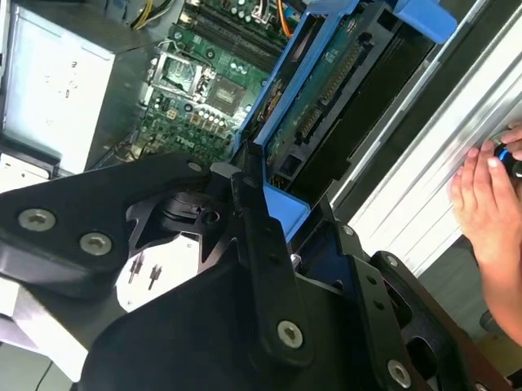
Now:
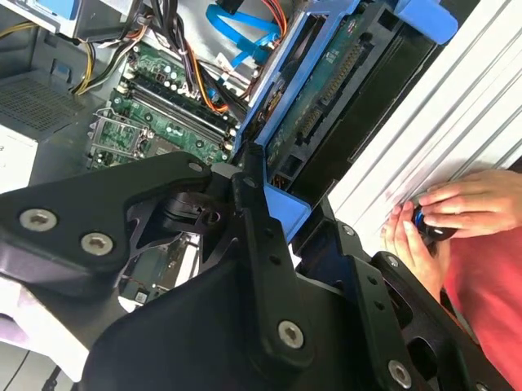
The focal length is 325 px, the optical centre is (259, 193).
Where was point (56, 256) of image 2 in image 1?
on the gripper
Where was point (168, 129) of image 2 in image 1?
[232, 65]
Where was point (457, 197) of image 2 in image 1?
out of view
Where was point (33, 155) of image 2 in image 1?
[108, 75]
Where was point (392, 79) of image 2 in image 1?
moved
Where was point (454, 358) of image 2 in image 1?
on the gripper
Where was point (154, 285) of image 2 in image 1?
hidden
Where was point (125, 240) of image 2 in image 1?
on the gripper
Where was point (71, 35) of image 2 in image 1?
out of view
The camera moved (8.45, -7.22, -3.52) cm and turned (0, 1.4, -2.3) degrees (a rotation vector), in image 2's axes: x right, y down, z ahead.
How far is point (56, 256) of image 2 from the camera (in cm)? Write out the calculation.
In image 1: it moves with the camera, so can't triangulate
Depth ~ 6.0 cm
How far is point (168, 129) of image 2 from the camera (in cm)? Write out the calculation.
In image 1: (232, 65)
Lens distortion: small
Without the rotation = (232, 65) rotated by (0, -1.4, 2.3) degrees = (229, 64)
Parallax in y = 64 - 129 = -65 px
Pixels from centre = 64 - 193 = -129 px
Depth = (focal length * move down - pixels from centre * move ahead) / parallax = (325 * (-7.22) - (-129) * (-3.52)) / (-65) = (-2346.5 - 454.08) / (-65) = -2800.58 / (-65) = 43.1 cm
